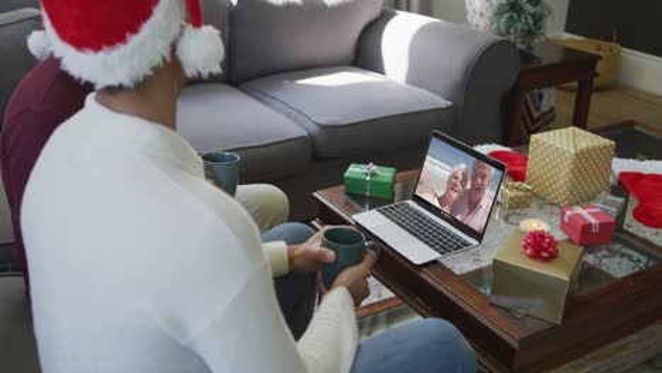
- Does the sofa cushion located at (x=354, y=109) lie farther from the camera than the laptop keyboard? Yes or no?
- yes
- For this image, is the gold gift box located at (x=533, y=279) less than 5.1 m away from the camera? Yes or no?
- yes
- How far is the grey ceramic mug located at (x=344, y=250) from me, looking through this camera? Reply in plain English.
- From the look of it, the grey ceramic mug located at (x=344, y=250) is 2.16 m from the camera.
